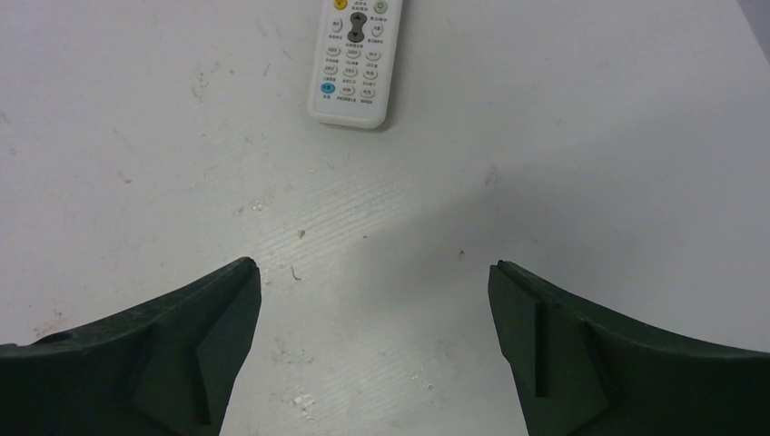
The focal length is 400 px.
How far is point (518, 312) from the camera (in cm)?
12.1
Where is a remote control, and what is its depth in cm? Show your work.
Location: (360, 22)
Opposite edges: (315, 54), (392, 65)
Span in pixels = √((392 - 315)² + (65 - 54)²) = 78 px
Actual span ≈ 4.9 cm
Depth = focal length · actual span / span in pixels = 400 · 4.9 / 78 = 25.1 cm
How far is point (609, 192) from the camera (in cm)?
24.9
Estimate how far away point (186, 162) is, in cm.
27.4
